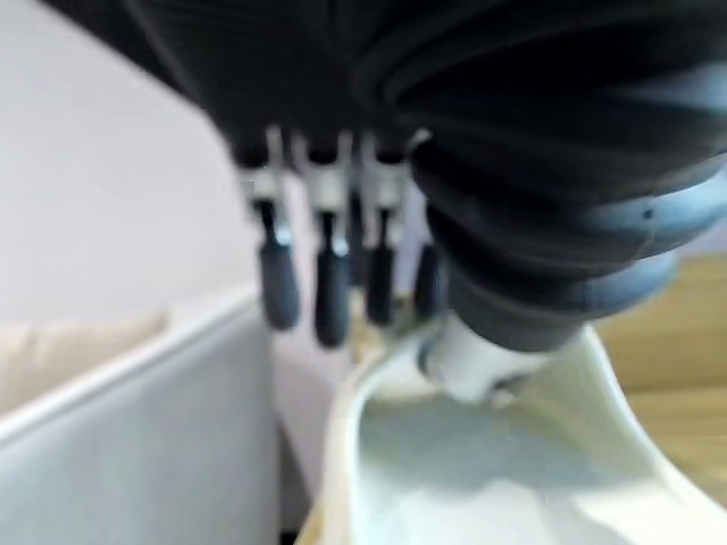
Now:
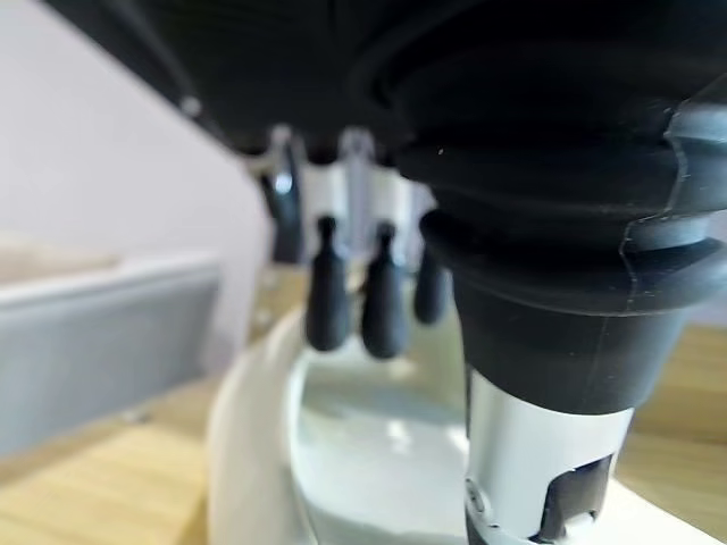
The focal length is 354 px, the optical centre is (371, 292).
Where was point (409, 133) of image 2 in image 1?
on the gripper
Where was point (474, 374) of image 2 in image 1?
on the gripper
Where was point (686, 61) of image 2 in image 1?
on the gripper
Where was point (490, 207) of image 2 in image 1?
on the gripper
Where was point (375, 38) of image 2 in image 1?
on the gripper
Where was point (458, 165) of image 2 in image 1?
on the gripper
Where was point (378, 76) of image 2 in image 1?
on the gripper
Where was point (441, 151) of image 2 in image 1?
on the gripper
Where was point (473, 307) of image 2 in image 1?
on the gripper
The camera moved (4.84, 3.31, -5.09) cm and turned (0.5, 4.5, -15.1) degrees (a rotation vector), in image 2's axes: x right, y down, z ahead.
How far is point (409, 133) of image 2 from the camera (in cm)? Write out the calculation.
In image 1: it moves with the camera, so can't triangulate
Depth by eye ≈ 7.8 cm
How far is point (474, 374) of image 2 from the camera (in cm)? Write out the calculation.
In image 1: it moves with the camera, so can't triangulate
Depth by eye ≈ 10.2 cm
